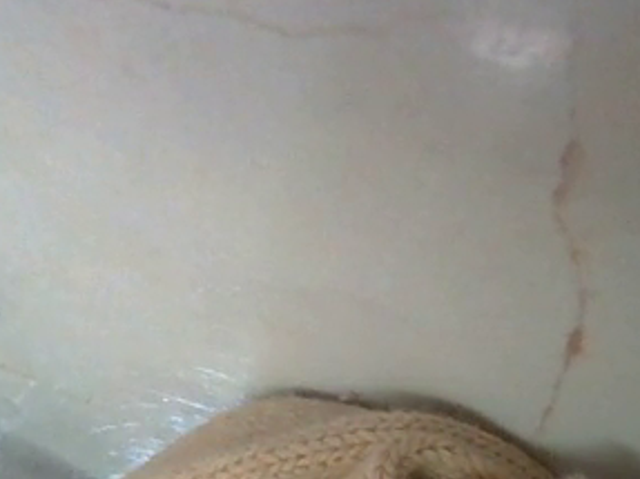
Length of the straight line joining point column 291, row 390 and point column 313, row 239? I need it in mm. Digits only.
25
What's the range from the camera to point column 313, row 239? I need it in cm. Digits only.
7.5
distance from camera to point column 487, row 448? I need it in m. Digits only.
0.075
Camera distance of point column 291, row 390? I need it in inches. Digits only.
3.7
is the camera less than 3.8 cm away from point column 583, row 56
no
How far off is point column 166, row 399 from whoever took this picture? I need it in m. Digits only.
0.113
